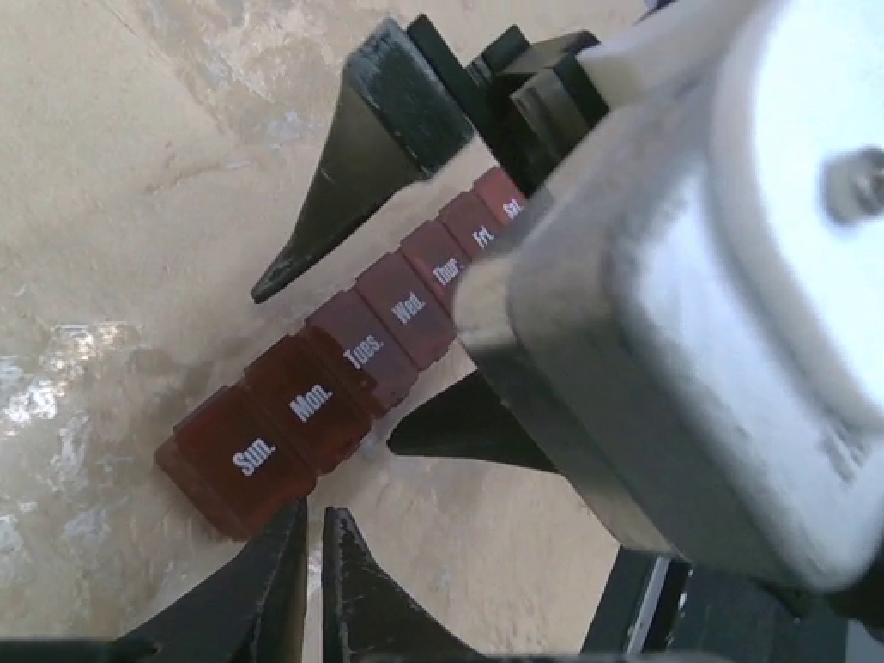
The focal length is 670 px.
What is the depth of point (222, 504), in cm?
18.3
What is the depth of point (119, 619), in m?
0.177
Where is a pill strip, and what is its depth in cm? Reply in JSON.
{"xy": [251, 450], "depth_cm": 18.7}
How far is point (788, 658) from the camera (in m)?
0.329
